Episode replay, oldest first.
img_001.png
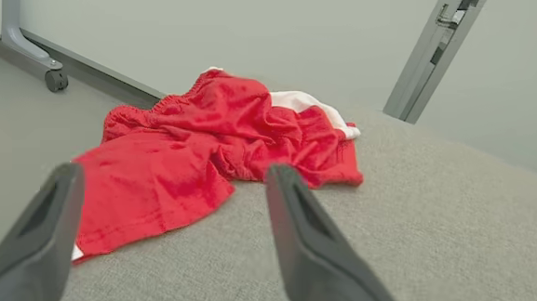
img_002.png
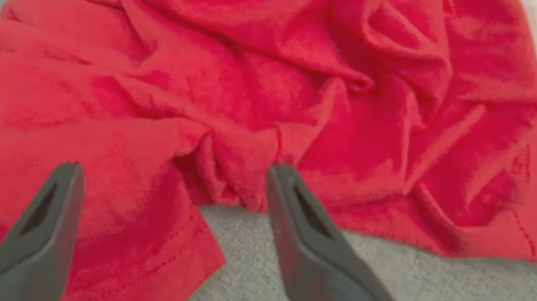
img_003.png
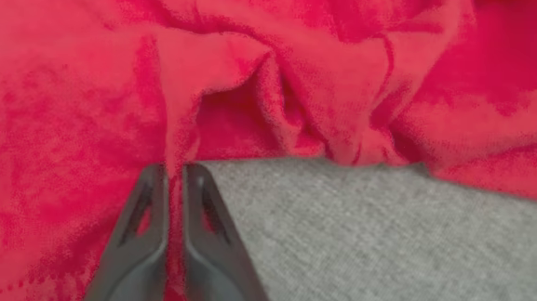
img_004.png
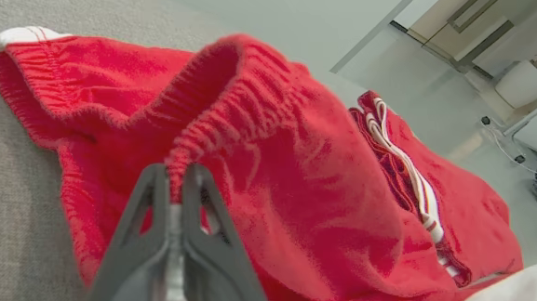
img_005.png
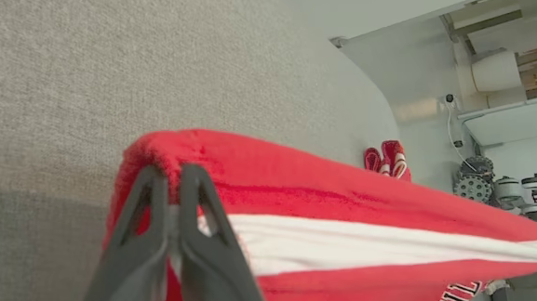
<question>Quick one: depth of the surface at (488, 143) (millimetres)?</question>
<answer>3591 mm</answer>
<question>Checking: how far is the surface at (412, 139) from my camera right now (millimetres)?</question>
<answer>2520 mm</answer>
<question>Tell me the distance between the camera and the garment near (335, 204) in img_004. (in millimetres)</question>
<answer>184 mm</answer>
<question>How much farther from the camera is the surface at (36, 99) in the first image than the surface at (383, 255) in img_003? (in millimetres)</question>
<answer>915 mm</answer>
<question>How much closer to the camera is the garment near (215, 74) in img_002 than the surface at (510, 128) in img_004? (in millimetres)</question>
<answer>3037 mm</answer>
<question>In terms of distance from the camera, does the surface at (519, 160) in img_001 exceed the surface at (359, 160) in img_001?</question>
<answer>yes</answer>
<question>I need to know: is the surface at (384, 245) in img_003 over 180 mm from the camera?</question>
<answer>no</answer>
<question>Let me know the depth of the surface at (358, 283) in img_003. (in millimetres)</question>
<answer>89 mm</answer>
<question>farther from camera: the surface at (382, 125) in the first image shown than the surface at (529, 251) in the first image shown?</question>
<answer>yes</answer>
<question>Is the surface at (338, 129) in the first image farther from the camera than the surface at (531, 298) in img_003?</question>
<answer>yes</answer>
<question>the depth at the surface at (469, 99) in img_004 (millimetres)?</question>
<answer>3529 mm</answer>
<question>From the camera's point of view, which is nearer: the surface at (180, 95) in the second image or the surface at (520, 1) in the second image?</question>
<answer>the surface at (180, 95) in the second image</answer>
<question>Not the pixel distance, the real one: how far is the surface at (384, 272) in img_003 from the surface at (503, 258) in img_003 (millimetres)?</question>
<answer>22 mm</answer>
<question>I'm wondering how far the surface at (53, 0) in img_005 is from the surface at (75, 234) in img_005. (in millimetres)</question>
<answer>102 mm</answer>
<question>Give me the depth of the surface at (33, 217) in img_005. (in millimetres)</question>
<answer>155 mm</answer>
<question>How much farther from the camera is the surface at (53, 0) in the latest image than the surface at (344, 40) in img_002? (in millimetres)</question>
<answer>38 mm</answer>
